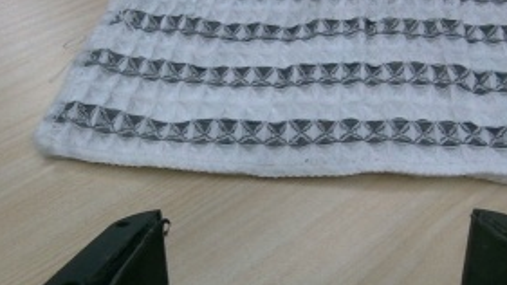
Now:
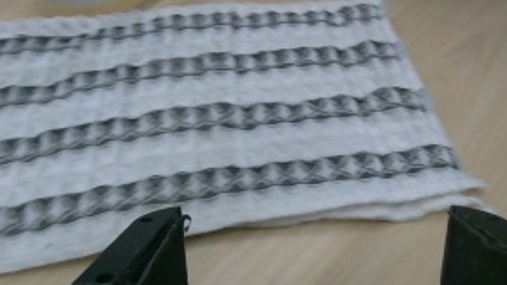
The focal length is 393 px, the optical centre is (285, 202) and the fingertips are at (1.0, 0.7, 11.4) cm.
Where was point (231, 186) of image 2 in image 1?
[471, 140]
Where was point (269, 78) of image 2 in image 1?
[499, 50]
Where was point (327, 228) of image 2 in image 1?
out of view
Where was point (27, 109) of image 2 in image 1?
[274, 44]
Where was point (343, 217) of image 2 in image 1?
out of view
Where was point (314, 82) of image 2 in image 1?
out of view
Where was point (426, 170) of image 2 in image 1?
out of view
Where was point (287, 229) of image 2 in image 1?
out of view
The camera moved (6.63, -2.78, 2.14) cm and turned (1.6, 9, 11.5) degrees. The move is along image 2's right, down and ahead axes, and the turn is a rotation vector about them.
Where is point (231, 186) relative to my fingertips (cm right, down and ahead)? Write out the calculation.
Same point in image 1: (471, 140)
Lens distortion: small
Corrected for the turn = (471, 140) rotated by (-1.6, -9, -11.5) degrees = (386, 127)
Shift in x = 386 - 231 = 155 px
Pixels from centre = 386 - 285 = 101 px
Depth = (focal length * move right - pixels from centre * move ahead) / shift = (393 * 6.63 - 101 * 2.14) / 155 = (2605.59 - 216.14) / 155 = 2389.45 / 155 = 15.4 cm
Right of the camera = (x - centre x) * depth / focal length = (231 - 285) * 15.4 / 393 = -2.1 cm
Down from the camera = (y - centre y) * depth / focal length = (186 - 202) * 15.4 / 393 = -0.6 cm
From the fingertips = (right, down, depth) - fingertips = (-2.1, -0.6, 15.4) - (1.0, 0.7, 11.4) = (-3.1, -1.3, 4.0) cm
Would the fingertips close on that exact spot? no
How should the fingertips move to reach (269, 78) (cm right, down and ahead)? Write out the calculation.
Same point in image 1: (499, 50)
Lens distortion: small
Corrected for the turn = (499, 50) rotated by (-1.6, -9, -11.5) degrees = (393, 41)
Shift in x = 393 - 269 = 124 px
Pixels from centre = 393 - 285 = 108 px
Depth = (focal length * move right - pixels from centre * move ahead) / shift = (393 * 6.63 - 108 * 2.14) / 124 = (2605.59 - 231.12) / 124 = 2374.47 / 124 = 19.1 cm
Right of the camera = (x - centre x) * depth / focal length = (269 - 285) * 19.1 / 393 = -0.8 cm
Down from the camera = (y - centre y) * depth / focal length = (78 - 202) * 19.1 / 393 = -6.0 cm
From the fingertips = (right, down, depth) - fingertips = (-0.8, -6.0, 19.1) - (1.0, 0.7, 11.4) = (-1.8, -6.7, 7.7) cm
Would the fingertips close on that exact spot? no
